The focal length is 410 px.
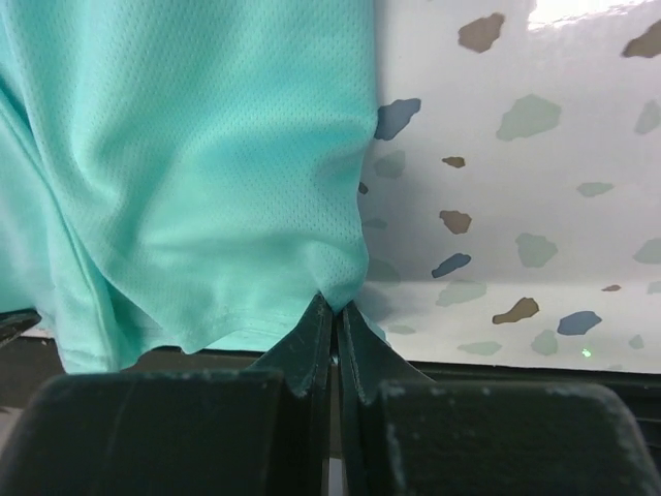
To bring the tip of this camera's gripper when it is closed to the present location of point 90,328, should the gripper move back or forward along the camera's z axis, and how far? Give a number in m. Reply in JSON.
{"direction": "forward", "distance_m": 0.028}

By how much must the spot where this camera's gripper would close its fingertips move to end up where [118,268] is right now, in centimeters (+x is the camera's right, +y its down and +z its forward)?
(-8.3, -1.3, 0.6)

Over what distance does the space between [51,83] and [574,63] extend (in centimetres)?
14.6

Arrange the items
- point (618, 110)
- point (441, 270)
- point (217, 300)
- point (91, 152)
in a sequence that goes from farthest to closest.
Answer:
point (217, 300) → point (441, 270) → point (91, 152) → point (618, 110)

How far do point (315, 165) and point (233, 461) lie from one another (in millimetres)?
95

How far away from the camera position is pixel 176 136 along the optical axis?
0.410ft

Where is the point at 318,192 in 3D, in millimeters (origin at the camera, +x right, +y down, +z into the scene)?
(-6, -18, 119)

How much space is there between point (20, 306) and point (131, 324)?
0.083 metres

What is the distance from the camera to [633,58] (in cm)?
9.0

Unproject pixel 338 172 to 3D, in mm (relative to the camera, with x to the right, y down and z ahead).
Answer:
(0, -24, 117)

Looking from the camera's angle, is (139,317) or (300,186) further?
(139,317)

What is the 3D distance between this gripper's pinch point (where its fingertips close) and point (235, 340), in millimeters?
75

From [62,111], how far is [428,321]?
0.151 m

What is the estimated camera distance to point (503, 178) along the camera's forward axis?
0.117m

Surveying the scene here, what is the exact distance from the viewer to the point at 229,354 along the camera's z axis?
21.8cm

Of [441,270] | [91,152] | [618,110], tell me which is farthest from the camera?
[441,270]

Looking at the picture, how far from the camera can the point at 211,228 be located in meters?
0.140

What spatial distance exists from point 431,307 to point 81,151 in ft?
0.440

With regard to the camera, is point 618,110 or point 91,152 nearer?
point 618,110

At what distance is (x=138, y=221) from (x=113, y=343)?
0.069 metres

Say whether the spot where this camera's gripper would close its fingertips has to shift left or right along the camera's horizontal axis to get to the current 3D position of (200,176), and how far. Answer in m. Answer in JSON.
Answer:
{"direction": "left", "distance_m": 0.043}

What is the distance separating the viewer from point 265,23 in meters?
0.100

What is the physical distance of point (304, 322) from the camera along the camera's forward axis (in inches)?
4.41

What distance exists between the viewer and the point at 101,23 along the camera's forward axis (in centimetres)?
10.5

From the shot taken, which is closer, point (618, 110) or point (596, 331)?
point (618, 110)

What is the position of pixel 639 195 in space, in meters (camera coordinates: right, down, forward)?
(0.083, -0.016, 0.111)

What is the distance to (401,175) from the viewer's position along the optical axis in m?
0.124
